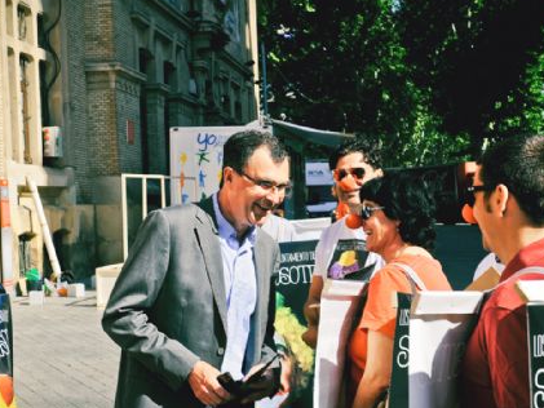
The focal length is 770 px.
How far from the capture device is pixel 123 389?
3006 millimetres

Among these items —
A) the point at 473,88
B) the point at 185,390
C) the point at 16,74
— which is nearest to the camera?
the point at 185,390

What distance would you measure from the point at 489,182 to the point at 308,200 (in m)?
32.5

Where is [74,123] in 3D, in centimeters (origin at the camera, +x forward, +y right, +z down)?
(1810, -467, -191)

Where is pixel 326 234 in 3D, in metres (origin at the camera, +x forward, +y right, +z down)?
(4.39, 0.31, 0.17)

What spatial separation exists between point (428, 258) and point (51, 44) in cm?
1616

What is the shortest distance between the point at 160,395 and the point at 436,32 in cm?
2836

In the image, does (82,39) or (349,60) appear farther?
(349,60)

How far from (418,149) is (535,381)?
4666 cm

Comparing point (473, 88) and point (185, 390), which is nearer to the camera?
point (185, 390)

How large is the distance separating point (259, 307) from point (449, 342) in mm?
1178

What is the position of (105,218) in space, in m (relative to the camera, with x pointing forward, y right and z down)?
(18.53, -4.03, 0.36)

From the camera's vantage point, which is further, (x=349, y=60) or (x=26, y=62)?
(x=349, y=60)

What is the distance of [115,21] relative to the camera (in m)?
19.0

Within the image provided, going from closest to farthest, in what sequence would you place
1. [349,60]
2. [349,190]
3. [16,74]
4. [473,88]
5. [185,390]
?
[185,390]
[349,190]
[16,74]
[473,88]
[349,60]

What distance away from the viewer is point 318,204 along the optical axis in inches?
1348

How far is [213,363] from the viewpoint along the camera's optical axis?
2.98 meters

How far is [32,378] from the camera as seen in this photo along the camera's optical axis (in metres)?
7.73

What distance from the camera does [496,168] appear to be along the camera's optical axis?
7.42 ft

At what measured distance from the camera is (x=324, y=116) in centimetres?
3889

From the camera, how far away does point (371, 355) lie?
285 cm

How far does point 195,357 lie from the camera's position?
9.33ft

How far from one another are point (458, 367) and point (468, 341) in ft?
0.26
